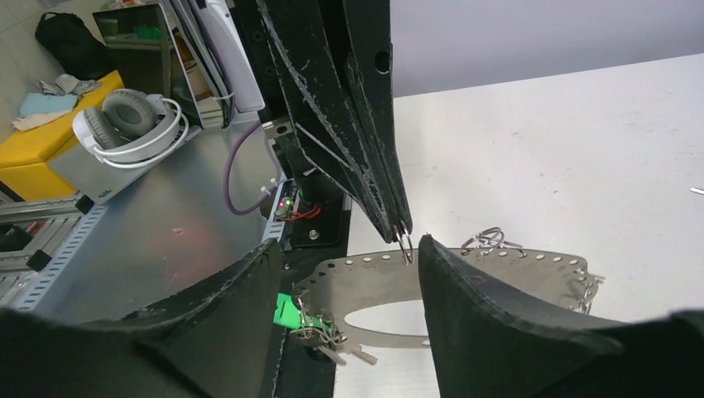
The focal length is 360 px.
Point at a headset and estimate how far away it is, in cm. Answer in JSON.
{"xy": [125, 132], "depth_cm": 74.4}
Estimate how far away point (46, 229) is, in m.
0.641
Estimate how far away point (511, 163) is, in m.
0.515
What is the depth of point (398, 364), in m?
0.355
